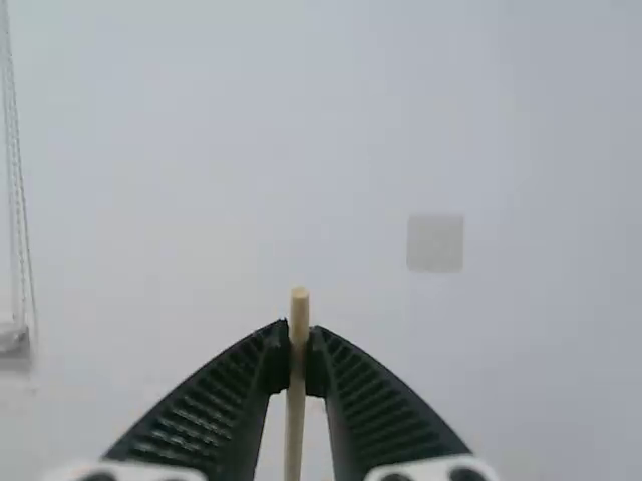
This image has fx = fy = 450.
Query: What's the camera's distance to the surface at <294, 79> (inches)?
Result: roughly 18 inches
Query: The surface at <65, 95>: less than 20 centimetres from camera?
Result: no
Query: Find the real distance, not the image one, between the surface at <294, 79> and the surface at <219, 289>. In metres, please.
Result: roughly 0.24 metres
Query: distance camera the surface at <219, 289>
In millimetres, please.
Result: roughly 512 millimetres
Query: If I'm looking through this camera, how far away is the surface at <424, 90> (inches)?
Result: roughly 17 inches
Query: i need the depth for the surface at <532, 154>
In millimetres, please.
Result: roughly 412 millimetres
